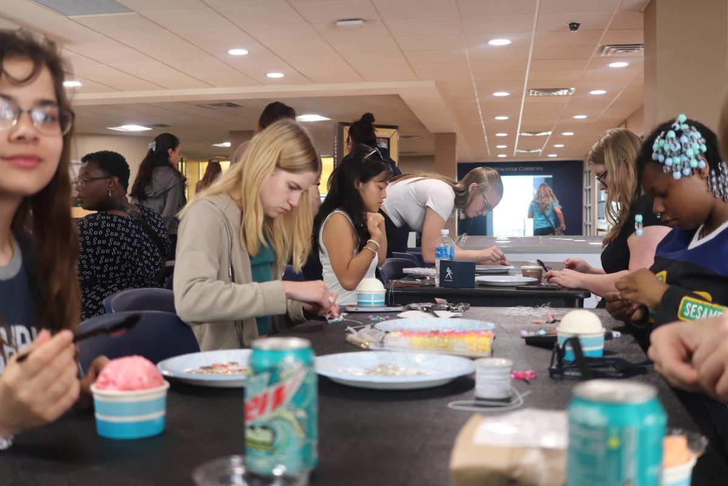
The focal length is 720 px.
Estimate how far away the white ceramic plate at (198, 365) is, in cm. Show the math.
Opposite edges: (157, 367), (247, 367)
Physical size ≈ 16.4 cm
Size in pixels = 247 - 157 = 90 px
Distance from the camera = focal length * physical size / size in pixels = 720 * 16.4 / 90 = 131.2 cm
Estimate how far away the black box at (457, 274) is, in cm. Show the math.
Opposite edges: (438, 276), (475, 276)
Physical size ≈ 15.6 cm
Size in pixels = 475 - 438 = 37 px
Distance from the camera = focal length * physical size / size in pixels = 720 * 15.6 / 37 = 303.6 cm
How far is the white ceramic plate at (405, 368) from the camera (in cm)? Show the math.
Opposite edges: (315, 370), (475, 370)
Physical size ≈ 28.5 cm
Size in pixels = 475 - 315 = 160 px
Distance from the camera = focal length * physical size / size in pixels = 720 * 28.5 / 160 = 128.2 cm
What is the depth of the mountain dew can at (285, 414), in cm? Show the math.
Opposite edges: (280, 337), (279, 474)
Physical size ≈ 13.5 cm
Size in pixels = sqrt((280 - 279)^2 + (474 - 337)^2) = 137 px
Distance from the camera = focal length * physical size / size in pixels = 720 * 13.5 / 137 = 70.9 cm
